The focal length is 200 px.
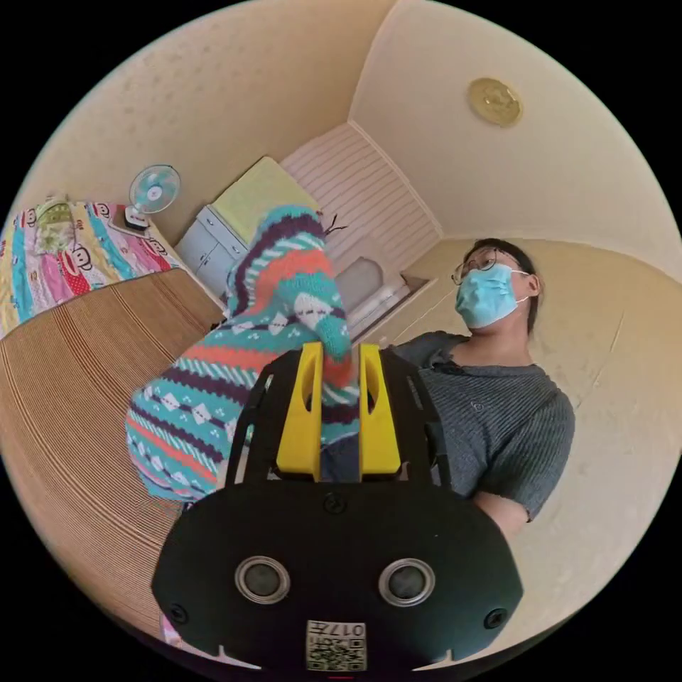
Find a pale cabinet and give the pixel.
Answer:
(213, 242)

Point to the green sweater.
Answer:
(234, 341)

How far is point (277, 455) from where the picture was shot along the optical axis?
0.064 metres

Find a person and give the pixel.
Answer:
(490, 398)

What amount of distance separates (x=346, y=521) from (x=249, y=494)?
29 mm

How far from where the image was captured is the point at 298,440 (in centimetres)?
6.9

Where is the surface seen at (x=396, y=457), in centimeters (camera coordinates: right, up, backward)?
(1.8, -3.9, -6.4)

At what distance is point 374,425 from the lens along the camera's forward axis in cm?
7.5

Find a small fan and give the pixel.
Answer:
(153,188)

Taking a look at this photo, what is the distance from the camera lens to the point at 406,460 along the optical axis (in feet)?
0.207

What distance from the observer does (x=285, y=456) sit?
6.4 centimetres

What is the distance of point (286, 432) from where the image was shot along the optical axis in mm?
71

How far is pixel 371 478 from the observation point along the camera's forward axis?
0.198 ft

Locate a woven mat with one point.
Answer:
[78,398]

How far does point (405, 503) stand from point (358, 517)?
1.4 centimetres

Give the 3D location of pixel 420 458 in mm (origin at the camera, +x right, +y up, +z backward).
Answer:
(27, -40, -63)

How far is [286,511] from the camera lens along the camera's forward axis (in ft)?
0.141

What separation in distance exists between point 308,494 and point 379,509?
0.020m
